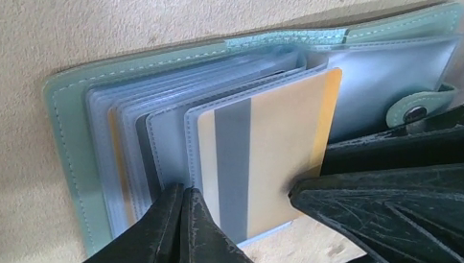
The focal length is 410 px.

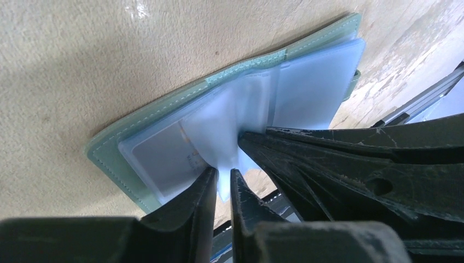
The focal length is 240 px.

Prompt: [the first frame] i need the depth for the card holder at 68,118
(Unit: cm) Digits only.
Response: 12.5

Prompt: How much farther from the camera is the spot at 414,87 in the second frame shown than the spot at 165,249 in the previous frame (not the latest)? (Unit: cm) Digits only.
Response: 25.7

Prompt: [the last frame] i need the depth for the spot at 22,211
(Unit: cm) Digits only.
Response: 9.9

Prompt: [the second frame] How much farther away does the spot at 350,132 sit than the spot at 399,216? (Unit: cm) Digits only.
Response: 2.4

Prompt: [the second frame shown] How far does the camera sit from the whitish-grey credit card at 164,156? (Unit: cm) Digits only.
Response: 11.8

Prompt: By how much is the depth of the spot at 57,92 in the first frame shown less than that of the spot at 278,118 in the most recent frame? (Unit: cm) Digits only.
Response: 3.6

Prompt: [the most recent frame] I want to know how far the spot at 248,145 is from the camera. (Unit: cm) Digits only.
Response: 14.3

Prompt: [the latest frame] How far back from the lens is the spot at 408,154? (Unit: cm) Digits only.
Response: 9.9

